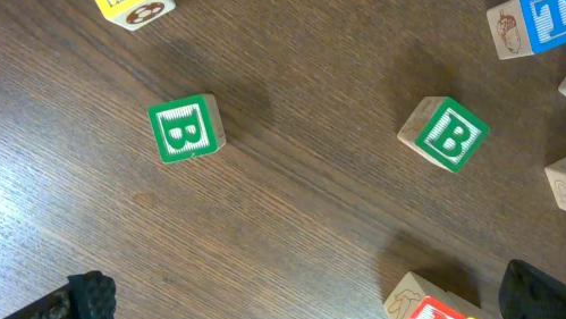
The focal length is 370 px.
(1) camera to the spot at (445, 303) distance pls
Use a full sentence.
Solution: Seen from the camera, the spot at (445, 303) lies at a depth of 8.1in.
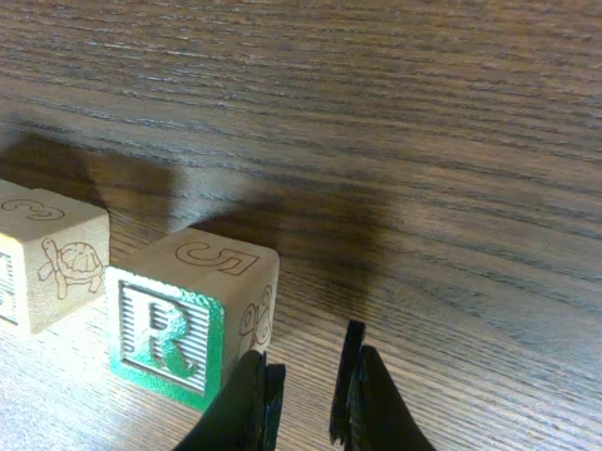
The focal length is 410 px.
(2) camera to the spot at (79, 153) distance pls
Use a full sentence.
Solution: Seen from the camera, the spot at (79, 153) lies at a depth of 4.7in.
